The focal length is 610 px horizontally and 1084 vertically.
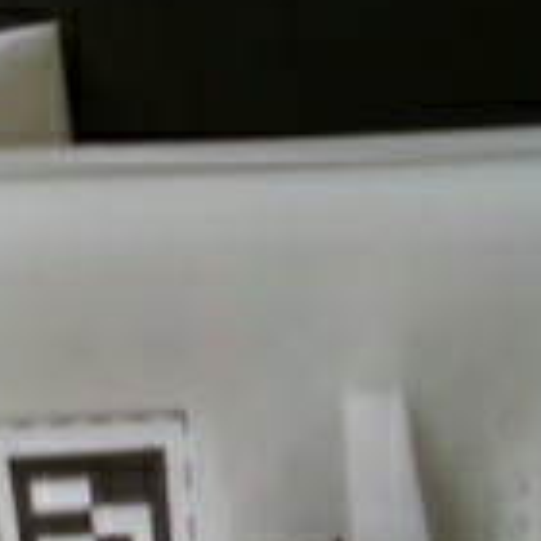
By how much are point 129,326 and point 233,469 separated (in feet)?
0.08

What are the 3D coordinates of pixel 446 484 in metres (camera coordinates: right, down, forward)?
(0.032, 0.022, 0.109)

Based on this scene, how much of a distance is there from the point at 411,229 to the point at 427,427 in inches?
0.85

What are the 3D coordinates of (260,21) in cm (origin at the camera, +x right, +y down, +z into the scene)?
(-0.2, -2.9, 12.7)

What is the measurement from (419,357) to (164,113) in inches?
2.45

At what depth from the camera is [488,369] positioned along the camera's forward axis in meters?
0.10

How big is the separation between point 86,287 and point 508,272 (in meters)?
0.07

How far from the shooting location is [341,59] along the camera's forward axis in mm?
126

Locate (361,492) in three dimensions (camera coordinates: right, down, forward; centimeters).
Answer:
(1.4, 1.9, 9.4)

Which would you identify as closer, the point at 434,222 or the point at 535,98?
the point at 434,222

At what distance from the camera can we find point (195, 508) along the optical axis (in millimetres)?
114

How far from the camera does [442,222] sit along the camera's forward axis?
99mm

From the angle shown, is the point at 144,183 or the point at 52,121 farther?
the point at 52,121

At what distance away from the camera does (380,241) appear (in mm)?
100

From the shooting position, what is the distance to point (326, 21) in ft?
0.41

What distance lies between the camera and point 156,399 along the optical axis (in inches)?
4.31

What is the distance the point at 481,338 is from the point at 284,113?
0.05 m

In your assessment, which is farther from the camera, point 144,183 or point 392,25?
point 392,25

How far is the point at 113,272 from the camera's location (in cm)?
10.5

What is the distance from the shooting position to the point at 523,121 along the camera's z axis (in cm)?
12.5
